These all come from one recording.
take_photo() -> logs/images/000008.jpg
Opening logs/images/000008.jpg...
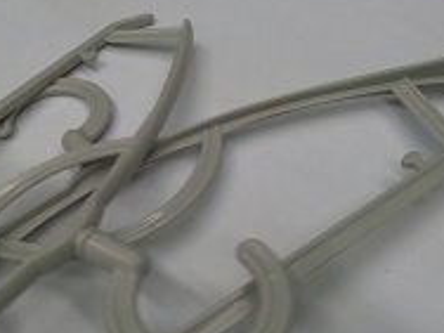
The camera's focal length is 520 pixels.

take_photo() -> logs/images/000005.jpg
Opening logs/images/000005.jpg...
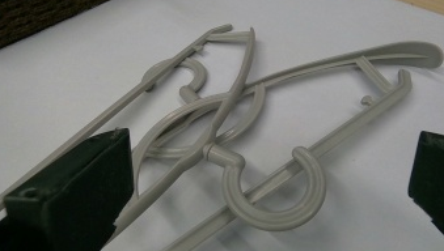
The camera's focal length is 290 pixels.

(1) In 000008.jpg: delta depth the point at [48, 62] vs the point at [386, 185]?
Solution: 0.059 m
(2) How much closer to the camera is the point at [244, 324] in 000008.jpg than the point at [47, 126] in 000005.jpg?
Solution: 0.071 m
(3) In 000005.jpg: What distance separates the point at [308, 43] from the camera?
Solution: 0.308 m
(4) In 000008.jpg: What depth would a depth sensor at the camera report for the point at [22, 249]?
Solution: 0.216 m
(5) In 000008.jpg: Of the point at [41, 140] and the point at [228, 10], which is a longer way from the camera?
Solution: The point at [228, 10]
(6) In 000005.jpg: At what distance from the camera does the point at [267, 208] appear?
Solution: 0.203 m
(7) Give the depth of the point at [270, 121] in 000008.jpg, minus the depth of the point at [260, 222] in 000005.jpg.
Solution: 0.114 m
